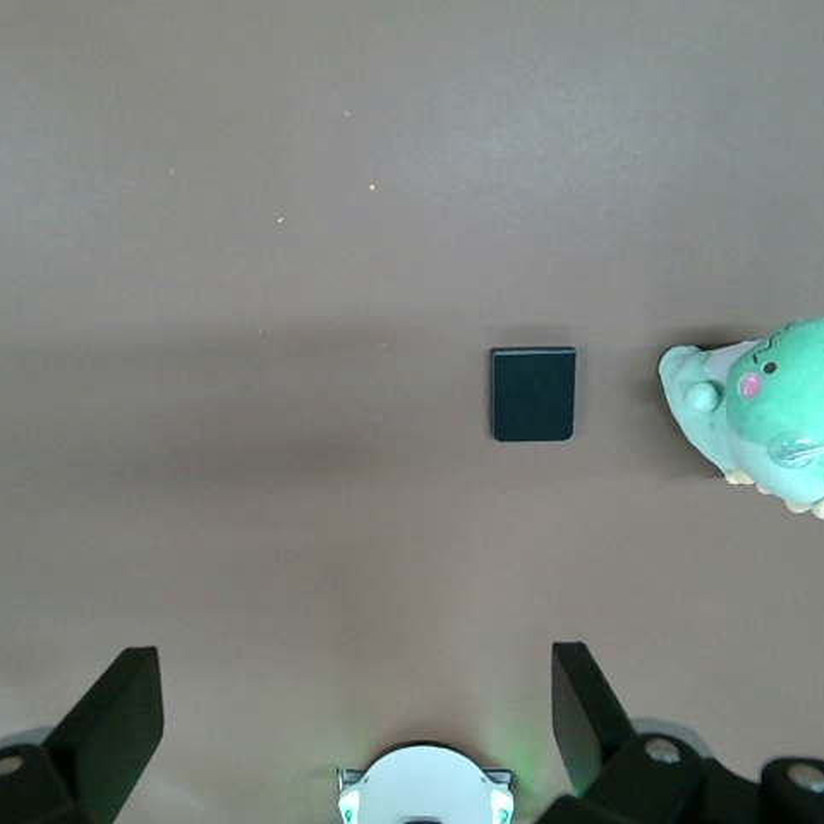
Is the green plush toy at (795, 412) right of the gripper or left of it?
right

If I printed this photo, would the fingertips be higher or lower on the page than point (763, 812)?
higher

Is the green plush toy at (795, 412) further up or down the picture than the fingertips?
up

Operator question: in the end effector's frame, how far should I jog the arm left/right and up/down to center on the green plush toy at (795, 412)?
right: 0.263 meters and up: 0.031 meters

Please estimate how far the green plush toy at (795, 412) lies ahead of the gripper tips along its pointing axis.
0.256 meters

